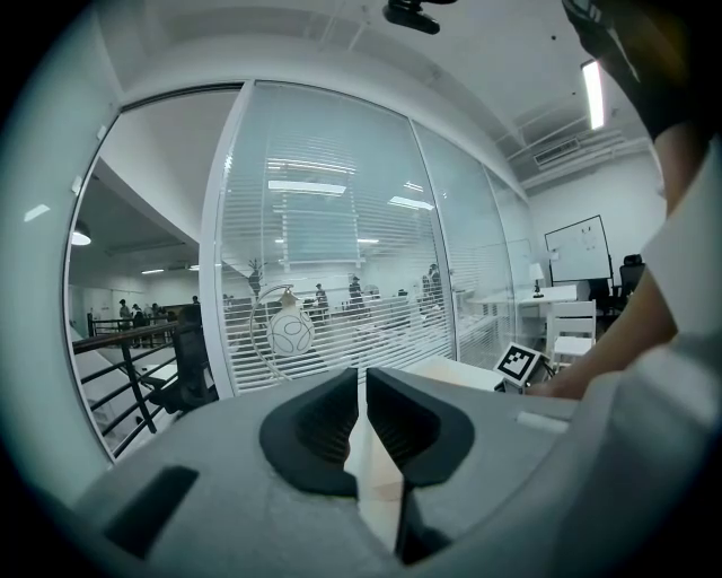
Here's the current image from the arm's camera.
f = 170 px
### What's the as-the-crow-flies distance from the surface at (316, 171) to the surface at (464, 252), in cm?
95.4 centimetres

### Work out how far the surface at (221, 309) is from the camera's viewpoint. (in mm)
468 millimetres

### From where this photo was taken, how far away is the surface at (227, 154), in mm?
468 millimetres

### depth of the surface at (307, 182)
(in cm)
62.5 centimetres

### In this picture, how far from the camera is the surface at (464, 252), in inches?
38.4 inches

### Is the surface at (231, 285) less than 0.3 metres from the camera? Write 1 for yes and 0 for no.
0

